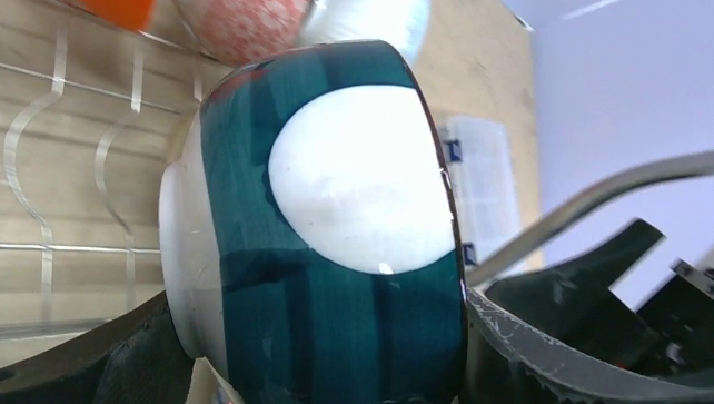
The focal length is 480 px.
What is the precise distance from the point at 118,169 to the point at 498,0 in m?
0.723

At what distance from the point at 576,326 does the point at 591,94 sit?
0.659 metres

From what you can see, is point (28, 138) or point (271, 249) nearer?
point (271, 249)

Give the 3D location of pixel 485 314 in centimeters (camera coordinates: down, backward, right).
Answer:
(2.5, -10.9, 2.9)

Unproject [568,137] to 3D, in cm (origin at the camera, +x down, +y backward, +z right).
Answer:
(-11.5, -85.3, 37.7)

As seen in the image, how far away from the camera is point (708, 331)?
0.263 metres

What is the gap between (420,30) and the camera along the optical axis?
311 mm

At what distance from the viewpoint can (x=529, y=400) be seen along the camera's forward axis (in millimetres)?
77

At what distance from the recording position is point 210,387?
1.041 feet

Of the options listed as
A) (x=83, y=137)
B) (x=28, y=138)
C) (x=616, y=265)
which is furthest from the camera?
(x=616, y=265)

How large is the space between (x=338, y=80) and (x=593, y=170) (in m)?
0.815

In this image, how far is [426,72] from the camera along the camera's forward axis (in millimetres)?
594

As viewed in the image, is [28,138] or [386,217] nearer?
[386,217]

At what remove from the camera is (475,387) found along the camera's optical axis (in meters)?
0.107

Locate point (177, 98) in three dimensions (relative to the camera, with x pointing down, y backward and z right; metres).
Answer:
(-0.072, -0.328, -0.125)

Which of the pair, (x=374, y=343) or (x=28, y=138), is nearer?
(x=374, y=343)

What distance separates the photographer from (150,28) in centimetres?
31.9

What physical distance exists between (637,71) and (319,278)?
2.909 feet

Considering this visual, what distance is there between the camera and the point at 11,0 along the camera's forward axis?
0.849 feet

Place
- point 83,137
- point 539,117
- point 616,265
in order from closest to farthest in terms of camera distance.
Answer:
point 83,137 → point 616,265 → point 539,117

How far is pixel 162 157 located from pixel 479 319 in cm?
26.7

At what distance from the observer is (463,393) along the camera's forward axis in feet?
0.373
